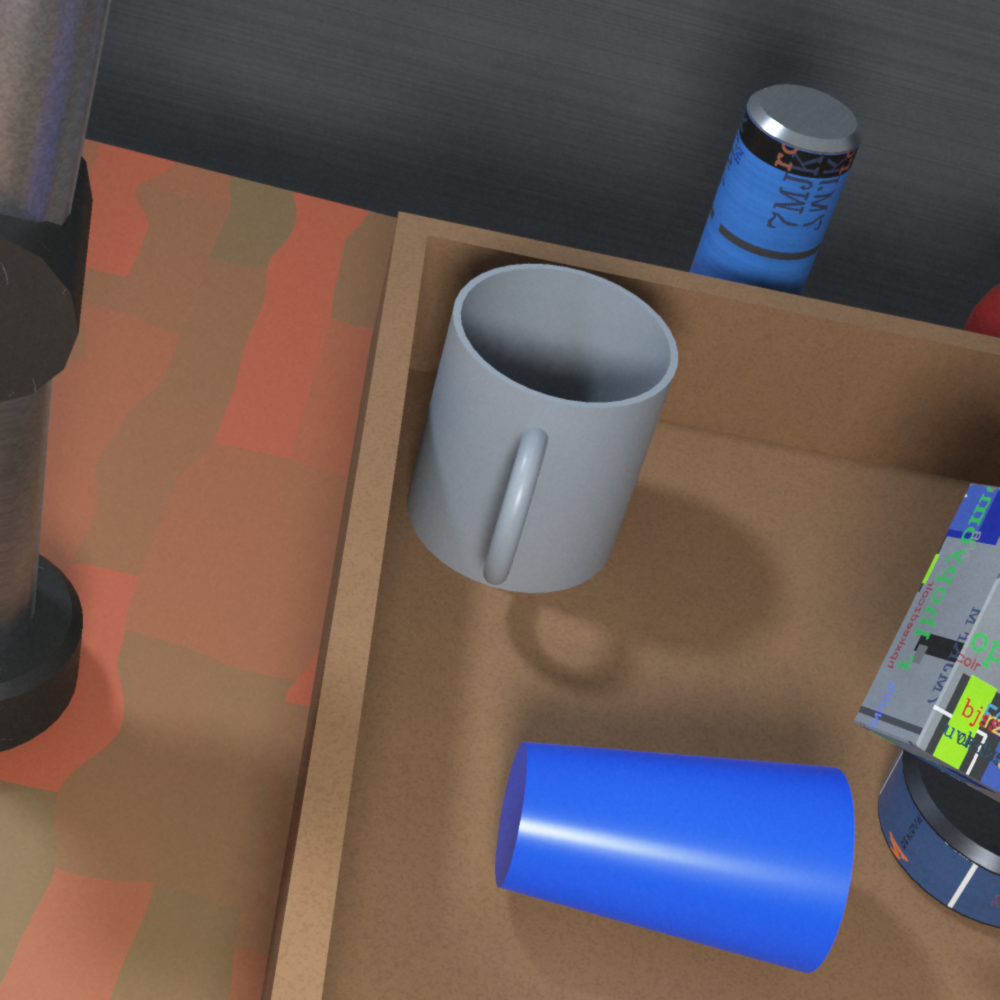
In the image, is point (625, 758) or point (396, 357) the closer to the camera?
point (625, 758)

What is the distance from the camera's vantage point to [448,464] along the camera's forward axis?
0.737 m

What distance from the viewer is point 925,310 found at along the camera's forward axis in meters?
1.286

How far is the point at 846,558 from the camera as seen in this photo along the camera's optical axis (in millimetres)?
819

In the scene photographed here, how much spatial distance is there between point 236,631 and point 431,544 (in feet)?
0.304

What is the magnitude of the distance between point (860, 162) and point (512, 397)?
0.597 m

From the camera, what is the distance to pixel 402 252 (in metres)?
0.790

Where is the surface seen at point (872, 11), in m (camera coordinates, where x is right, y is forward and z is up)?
(0.228, 1.153, 0.299)

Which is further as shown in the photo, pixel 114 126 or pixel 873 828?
pixel 114 126

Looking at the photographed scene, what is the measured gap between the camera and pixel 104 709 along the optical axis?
0.672 meters

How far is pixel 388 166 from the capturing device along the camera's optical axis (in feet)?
4.147

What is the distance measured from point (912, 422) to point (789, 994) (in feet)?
1.019

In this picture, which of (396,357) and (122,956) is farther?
(396,357)

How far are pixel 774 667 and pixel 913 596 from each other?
8.8cm

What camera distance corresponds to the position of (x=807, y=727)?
2.419 feet

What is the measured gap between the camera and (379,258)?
3.003ft

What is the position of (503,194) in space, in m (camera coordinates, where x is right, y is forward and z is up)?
(0.002, 1.267, 0.205)
